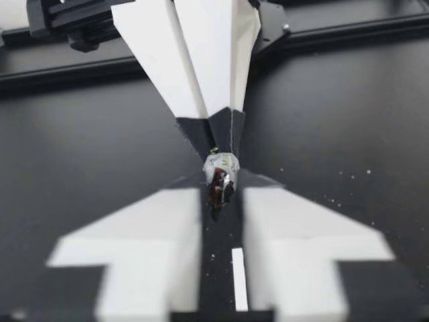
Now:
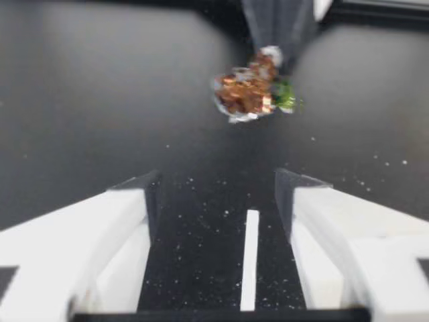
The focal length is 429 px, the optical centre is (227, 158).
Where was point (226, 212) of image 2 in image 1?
[213, 255]
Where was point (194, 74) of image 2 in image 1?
[166, 135]
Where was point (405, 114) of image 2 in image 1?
[362, 127]
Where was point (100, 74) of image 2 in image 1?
[82, 155]
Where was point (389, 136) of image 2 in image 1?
[351, 151]
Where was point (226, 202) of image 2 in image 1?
[211, 247]
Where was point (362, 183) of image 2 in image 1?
[333, 200]
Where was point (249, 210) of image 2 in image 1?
[233, 249]
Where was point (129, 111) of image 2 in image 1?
[113, 182]
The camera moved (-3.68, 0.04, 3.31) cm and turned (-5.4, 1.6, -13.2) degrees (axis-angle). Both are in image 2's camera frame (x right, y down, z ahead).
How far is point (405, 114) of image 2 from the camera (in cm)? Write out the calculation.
Match in image 1: (362, 127)
Lens distortion: small
Corrected for the turn = (362, 127) rotated by (5.4, -1.6, 13.2) degrees = (358, 117)
Disparity in x = 358 - 405 = -47 px
Pixels from centre = 358 - 227 = 131 px
Depth = (focal length * move right - pixels from centre * move ahead) / disparity = (429 * (-3.68) - 131 * 3.31) / (-47) = (-1578.72 - 433.61) / (-47) = -2012.33 / (-47) = 42.8 cm
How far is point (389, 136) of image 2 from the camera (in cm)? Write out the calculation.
Match in image 1: (351, 151)
Lens distortion: small
Corrected for the turn = (351, 151) rotated by (5.4, -1.6, 13.2) degrees = (342, 138)
Disparity in x = 342 - 389 = -47 px
Pixels from centre = 342 - 227 = 115 px
Depth = (focal length * move right - pixels from centre * move ahead) / disparity = (429 * (-3.68) - 115 * 3.31) / (-47) = (-1578.72 - 380.65) / (-47) = -1959.37 / (-47) = 41.7 cm
